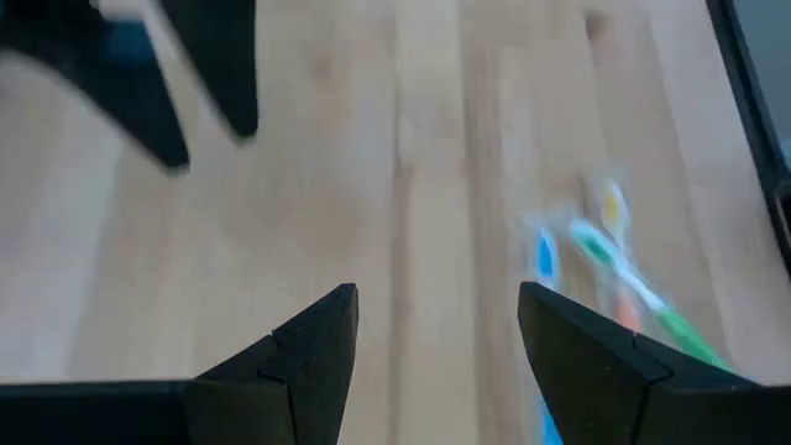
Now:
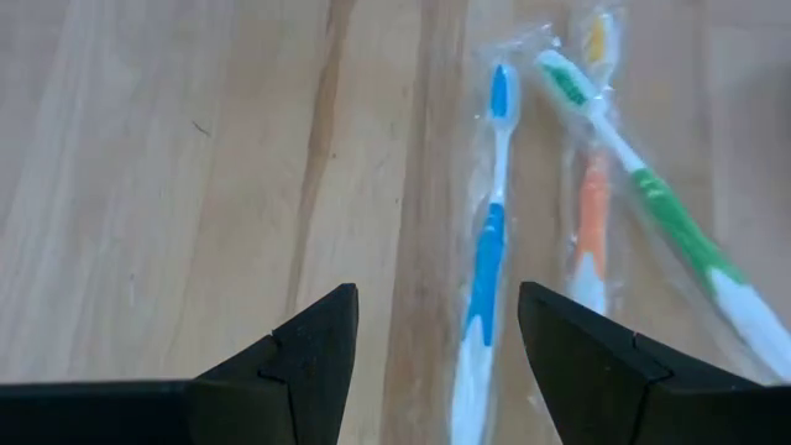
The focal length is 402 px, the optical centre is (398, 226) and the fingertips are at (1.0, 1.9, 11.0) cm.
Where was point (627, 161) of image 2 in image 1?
[650, 302]
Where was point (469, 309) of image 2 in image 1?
[544, 439]
